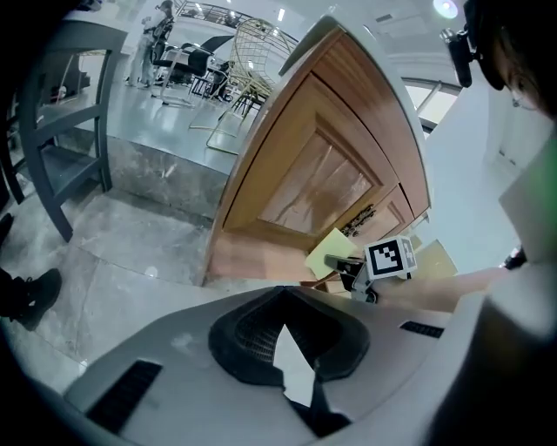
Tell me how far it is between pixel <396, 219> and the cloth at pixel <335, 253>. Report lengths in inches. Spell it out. Nine inches
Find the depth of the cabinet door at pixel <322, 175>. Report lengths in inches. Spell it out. Eight inches
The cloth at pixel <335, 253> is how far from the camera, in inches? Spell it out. Twelve inches
